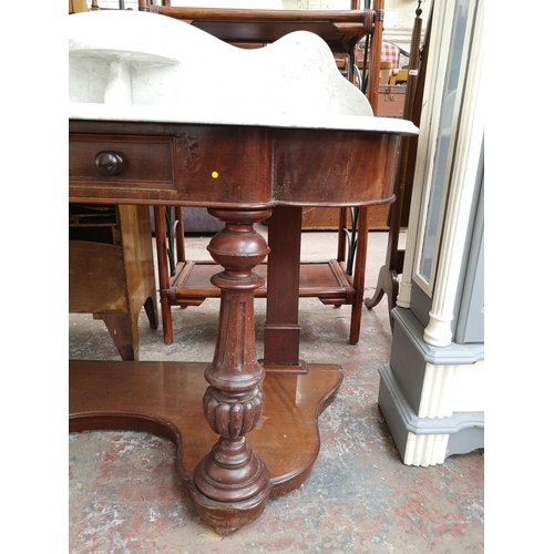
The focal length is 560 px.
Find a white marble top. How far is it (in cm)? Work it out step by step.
Location: (208, 77)
Edge pixels: (69, 57), (414, 126)
Span in the image = sqrt((414 - 69)^2 + (126 - 57)^2) = 352 px
True span ≈ 68.2 cm
Depth = focal length * true span / span in the image = 560 * 68.2 / 352 = 108.5 cm
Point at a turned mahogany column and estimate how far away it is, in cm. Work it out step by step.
Location: (234, 382)
Edge pixels: (229, 531), (240, 209)
Span in the image = sqrt((240 - 229)^2 + (531 - 209)^2) = 322 px
True span ≈ 56.2 cm
Depth = focal length * true span / span in the image = 560 * 56.2 / 322 = 97.7 cm
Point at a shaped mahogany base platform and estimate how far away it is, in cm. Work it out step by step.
Location: (188, 424)
Edge pixels: (71, 393), (317, 433)
Span in the image = sqrt((317 - 71)^2 + (433 - 393)^2) = 249 px
True span ≈ 57.6 cm
Depth = focal length * true span / span in the image = 560 * 57.6 / 249 = 129.5 cm
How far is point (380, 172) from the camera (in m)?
0.908
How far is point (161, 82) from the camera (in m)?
1.063
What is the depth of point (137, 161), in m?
0.842
